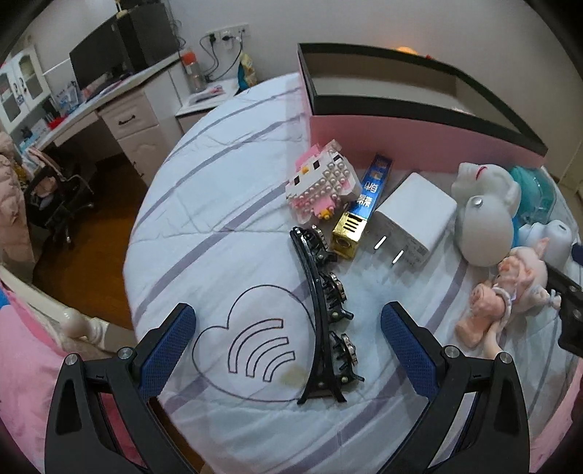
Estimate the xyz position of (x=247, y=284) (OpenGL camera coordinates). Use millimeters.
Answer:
(-20, -23, -115)

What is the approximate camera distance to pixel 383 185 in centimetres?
12.5

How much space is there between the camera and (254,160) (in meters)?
0.170

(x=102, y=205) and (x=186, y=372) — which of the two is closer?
(x=186, y=372)

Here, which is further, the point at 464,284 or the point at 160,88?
the point at 160,88

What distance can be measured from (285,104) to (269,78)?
1.144 metres

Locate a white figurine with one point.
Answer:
(481, 215)

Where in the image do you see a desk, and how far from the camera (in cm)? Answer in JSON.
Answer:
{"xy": [120, 109], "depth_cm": 66.8}

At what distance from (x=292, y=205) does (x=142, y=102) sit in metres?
0.983

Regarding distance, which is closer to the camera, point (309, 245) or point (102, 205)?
point (309, 245)

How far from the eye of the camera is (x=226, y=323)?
0.343ft

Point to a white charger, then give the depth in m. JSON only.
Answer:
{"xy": [412, 222], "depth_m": 0.107}

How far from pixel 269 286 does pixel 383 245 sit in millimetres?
67

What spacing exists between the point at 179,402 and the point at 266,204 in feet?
0.426

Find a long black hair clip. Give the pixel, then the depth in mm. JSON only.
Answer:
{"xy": [323, 310], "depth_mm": 97}

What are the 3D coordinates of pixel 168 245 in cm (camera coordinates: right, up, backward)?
(-7.7, -0.4, -13.4)

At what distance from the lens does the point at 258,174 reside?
0.525 feet

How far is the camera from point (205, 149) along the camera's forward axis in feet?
0.615

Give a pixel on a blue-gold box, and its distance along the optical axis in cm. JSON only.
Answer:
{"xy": [364, 208], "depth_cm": 11.7}

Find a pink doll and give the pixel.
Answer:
[507,292]

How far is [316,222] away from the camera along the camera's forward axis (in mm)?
123

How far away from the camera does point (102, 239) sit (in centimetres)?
109.8

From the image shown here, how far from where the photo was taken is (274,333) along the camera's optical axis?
100mm
